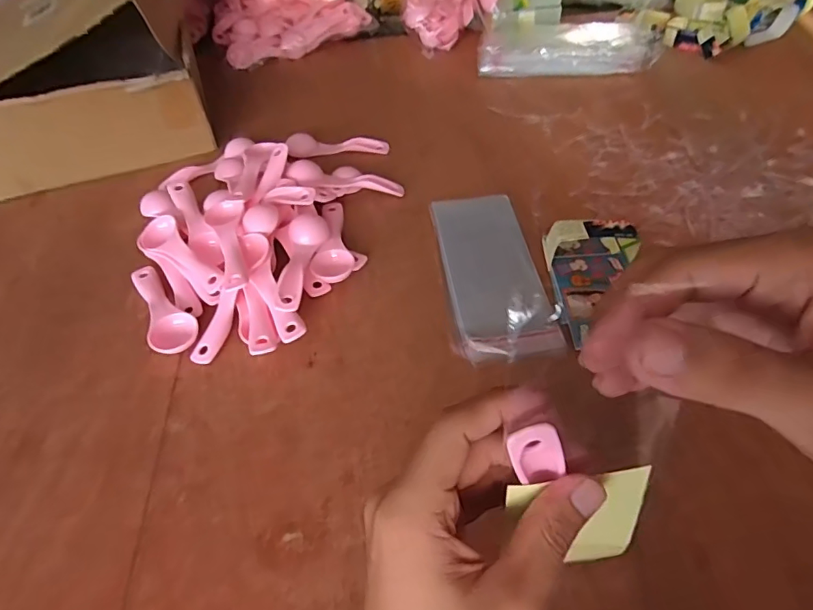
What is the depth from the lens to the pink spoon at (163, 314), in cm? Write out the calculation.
Edges: (150, 265), (172, 354)
Actual size across the view ≈ 7.5 cm
Apparent size = sqrt((172 - 150)^2 + (354 - 265)^2) = 92 px
Focal length ≈ 510 px
Depth = focal length * actual size / apparent size = 510 * 7.5 / 92 = 41.6 cm
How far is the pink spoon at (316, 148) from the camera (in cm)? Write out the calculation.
Edges: (287, 145), (388, 145)
Actual size across the view ≈ 11.3 cm
Apparent size = 388 - 287 = 101 px
Depth = focal length * actual size / apparent size = 510 * 11.3 / 101 = 57.1 cm
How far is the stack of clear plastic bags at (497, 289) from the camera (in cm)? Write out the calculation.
Edges: (476, 197), (513, 360)
Actual size across the view ≈ 14.2 cm
Apparent size = sqrt((513 - 476)^2 + (360 - 197)^2) = 167 px
Depth = focal length * actual size / apparent size = 510 * 14.2 / 167 = 43.4 cm
